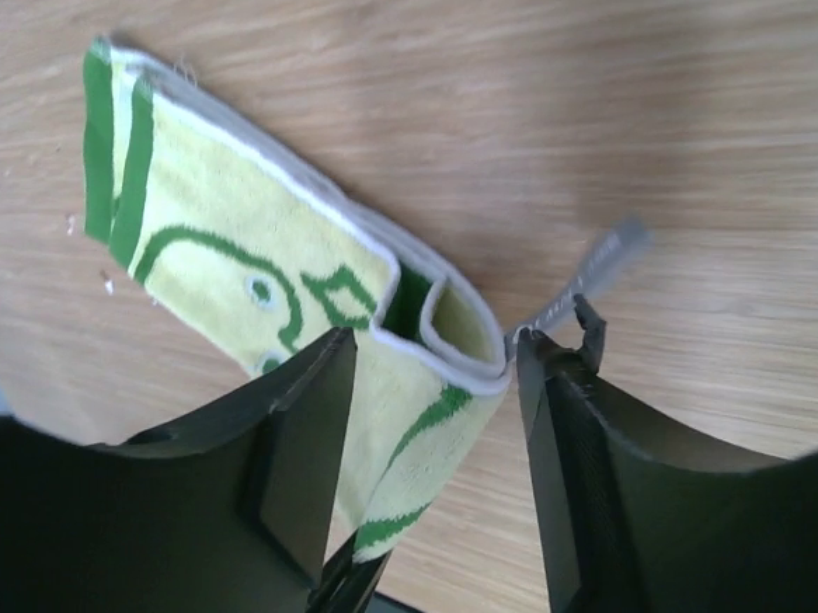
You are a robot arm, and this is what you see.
Input: How far must the fingertips go to be at the towel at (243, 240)?
Output: 13.1cm.
